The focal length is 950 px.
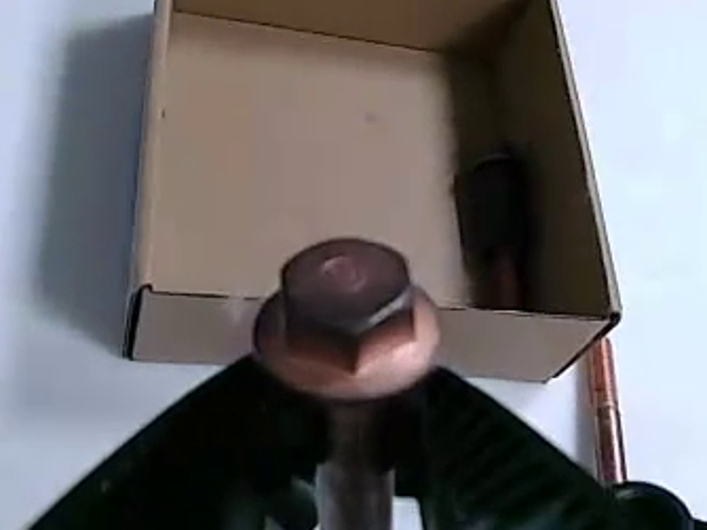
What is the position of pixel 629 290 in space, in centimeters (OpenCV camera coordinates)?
(11.0, 1.0, 37.8)

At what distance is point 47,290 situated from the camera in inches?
12.42

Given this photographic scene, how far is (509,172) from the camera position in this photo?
36.5cm

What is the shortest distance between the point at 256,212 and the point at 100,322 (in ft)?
0.23

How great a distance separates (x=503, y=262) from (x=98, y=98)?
0.16 meters

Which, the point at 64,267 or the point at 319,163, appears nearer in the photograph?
the point at 64,267

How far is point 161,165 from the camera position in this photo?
348mm

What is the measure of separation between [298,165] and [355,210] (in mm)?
28

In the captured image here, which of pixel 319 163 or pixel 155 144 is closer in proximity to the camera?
pixel 155 144

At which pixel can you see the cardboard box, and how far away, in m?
(290, 136), 0.369 m

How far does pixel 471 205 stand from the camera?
0.37 m

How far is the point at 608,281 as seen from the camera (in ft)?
1.02

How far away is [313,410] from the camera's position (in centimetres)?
12.0

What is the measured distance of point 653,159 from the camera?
0.42m

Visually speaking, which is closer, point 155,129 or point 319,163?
point 155,129

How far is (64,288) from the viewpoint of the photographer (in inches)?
12.50

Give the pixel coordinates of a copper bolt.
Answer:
[347,319]

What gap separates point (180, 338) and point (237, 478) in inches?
7.85

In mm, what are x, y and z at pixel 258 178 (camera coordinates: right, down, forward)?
(-36, -32, 357)
